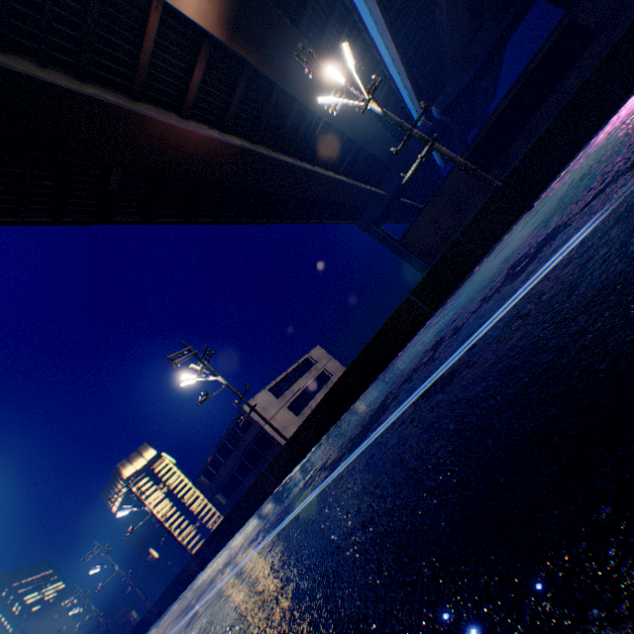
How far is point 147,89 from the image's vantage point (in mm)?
12477

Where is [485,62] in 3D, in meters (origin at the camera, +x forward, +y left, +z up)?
(38.19, -20.35, 30.61)

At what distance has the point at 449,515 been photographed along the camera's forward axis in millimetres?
2412

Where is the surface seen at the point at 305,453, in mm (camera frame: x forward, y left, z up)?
(17688, 636, -7600)

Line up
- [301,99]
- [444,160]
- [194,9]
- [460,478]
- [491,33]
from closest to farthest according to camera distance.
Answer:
1. [460,478]
2. [194,9]
3. [301,99]
4. [491,33]
5. [444,160]

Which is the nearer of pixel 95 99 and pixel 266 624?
pixel 266 624

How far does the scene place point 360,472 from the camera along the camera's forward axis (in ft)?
18.1

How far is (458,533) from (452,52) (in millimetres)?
44838

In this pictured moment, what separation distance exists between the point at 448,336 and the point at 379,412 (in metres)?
2.48

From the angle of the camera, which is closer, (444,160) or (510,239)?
(510,239)

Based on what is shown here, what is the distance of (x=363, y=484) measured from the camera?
4832 millimetres

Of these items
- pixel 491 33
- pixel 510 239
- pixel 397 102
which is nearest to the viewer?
pixel 510 239

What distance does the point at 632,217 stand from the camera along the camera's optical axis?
3.35 m

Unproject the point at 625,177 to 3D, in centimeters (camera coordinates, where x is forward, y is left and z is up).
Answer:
(445, -433, 196)

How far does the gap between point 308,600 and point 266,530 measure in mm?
7804

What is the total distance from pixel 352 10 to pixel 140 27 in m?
13.4

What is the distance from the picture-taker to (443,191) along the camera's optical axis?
20.8m

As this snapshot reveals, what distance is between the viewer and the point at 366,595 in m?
2.61

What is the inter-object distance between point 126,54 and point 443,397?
49.3 feet

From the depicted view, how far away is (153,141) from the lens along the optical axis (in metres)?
12.3

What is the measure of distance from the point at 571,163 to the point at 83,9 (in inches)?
614

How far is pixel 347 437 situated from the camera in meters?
9.58

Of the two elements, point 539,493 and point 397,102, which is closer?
point 539,493
